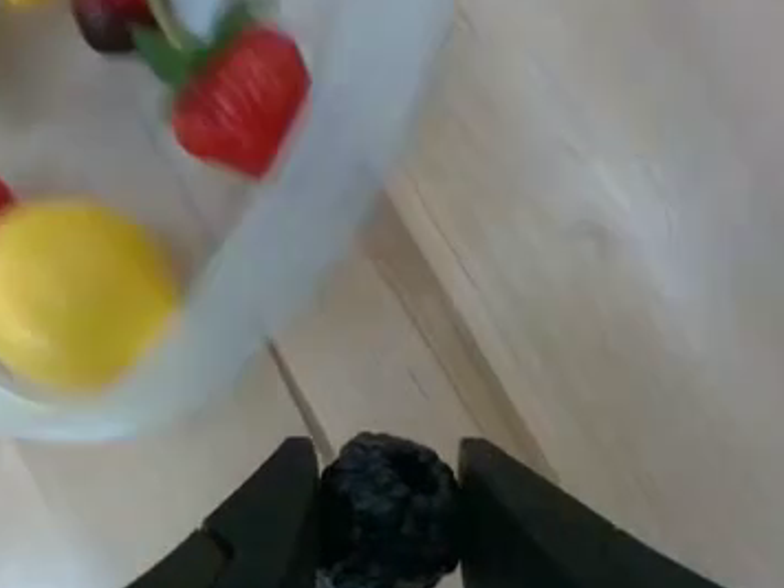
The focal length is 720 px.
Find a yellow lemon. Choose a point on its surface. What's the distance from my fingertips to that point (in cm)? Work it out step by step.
Where the fingertips would meet: at (385, 470), depth ≈ 11.0 cm
Yellow lemon: at (71, 274), depth ≈ 16.3 cm
Forward = object depth - fingertip depth = 16.3 - 11.0 = 5.3 cm
Right of the fingertips ≈ -6.7 cm
Down from the fingertips ≈ -3.6 cm
Straight-line distance = √(forward² + right² + down²) = √(5.3² + (-6.7)² + (-3.6)²) = 9.3 cm
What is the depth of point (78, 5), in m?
0.170
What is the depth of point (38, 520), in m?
0.220
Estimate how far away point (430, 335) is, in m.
0.179
